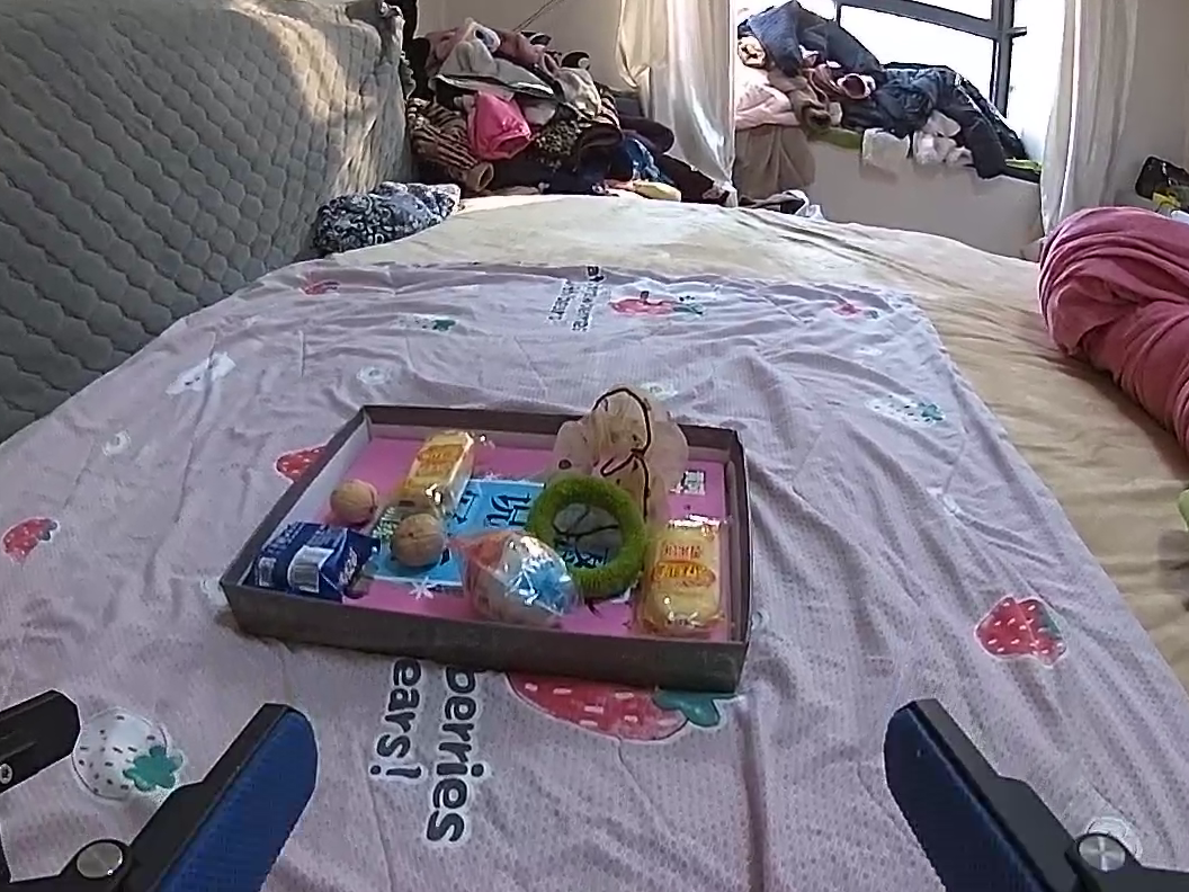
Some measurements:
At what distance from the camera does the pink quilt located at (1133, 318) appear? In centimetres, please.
65.2 centimetres
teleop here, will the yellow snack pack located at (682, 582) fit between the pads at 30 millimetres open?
nope
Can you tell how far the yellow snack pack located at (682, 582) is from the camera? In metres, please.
0.369 metres
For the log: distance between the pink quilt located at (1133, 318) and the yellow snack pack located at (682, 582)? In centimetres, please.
73.1 centimetres
